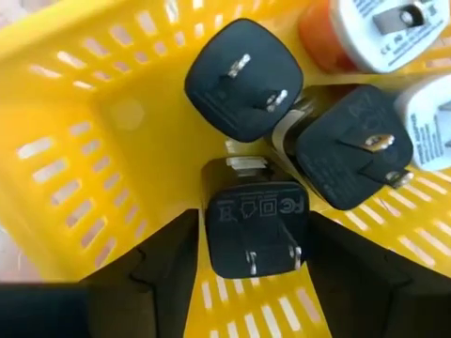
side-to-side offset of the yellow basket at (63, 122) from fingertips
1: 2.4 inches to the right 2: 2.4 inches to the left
2

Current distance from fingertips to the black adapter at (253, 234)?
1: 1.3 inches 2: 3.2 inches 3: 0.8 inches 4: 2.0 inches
3

